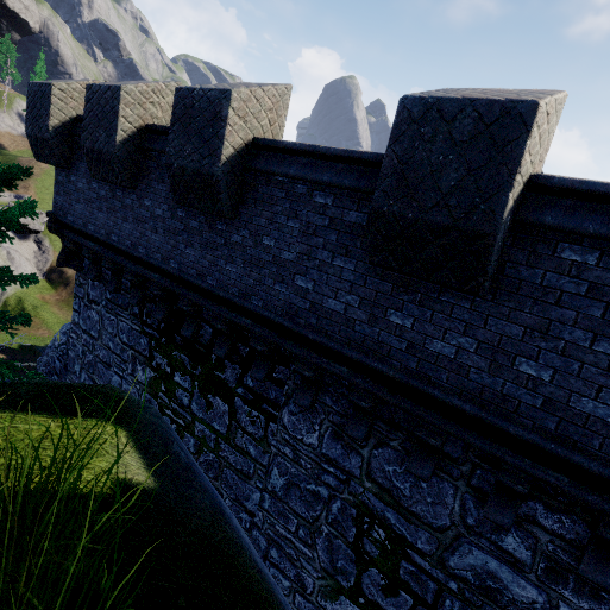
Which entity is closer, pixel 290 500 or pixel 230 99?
pixel 230 99

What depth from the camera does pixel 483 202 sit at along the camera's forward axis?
11.4 ft

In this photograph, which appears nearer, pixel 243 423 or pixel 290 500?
pixel 290 500

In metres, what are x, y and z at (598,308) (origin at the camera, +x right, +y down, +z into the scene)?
(2.74, 0.03, 3.43)

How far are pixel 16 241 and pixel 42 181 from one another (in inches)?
690

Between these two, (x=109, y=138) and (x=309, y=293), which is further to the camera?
(x=109, y=138)

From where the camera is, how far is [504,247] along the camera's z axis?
3863mm

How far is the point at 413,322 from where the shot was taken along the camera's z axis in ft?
14.8

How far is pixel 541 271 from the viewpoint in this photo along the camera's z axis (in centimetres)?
368

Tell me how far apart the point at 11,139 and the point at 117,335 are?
3112 inches

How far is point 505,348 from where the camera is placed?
3.93 metres

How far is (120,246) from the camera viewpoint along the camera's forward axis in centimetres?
825

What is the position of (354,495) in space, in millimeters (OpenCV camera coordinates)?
(768, 2883, 5798)

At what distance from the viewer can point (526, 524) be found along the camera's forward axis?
173 inches

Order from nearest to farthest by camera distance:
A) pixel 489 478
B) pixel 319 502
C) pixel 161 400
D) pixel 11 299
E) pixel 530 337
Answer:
1. pixel 530 337
2. pixel 489 478
3. pixel 319 502
4. pixel 161 400
5. pixel 11 299

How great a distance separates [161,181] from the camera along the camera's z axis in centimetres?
734

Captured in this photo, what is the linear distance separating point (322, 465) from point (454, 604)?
245 cm

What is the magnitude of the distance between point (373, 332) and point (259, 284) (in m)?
2.06

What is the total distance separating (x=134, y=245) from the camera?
8034mm

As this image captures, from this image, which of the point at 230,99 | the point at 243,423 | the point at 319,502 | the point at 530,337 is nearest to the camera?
the point at 530,337

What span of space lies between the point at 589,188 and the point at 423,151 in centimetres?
156

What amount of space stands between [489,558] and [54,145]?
37.8ft

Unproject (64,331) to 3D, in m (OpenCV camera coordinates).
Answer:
(-7.59, 0.81, 12.43)
